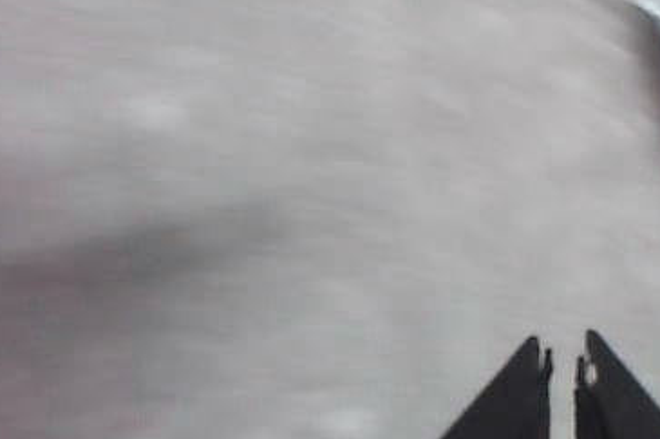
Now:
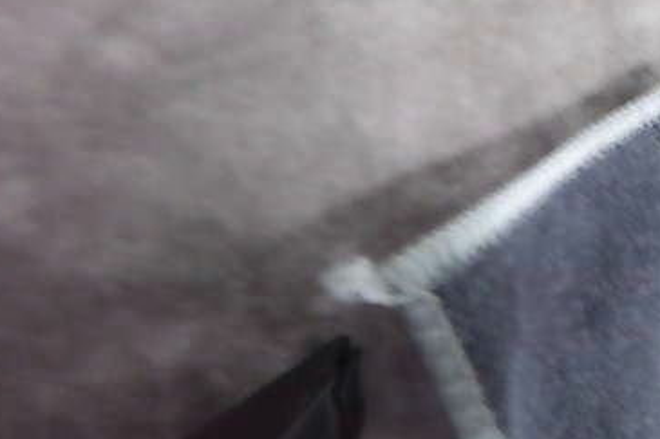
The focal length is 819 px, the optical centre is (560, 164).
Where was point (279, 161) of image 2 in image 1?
out of view
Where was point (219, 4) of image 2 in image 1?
out of view
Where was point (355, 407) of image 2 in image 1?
on the gripper
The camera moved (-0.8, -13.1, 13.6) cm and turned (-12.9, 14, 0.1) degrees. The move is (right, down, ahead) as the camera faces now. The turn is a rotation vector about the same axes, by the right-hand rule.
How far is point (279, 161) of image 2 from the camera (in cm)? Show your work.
Same point in image 1: out of view, so can't triangulate
Estimated depth ≈ 12.5 cm
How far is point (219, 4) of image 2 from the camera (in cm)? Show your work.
Same point in image 1: out of view, so can't triangulate
Estimated depth ≈ 12.1 cm
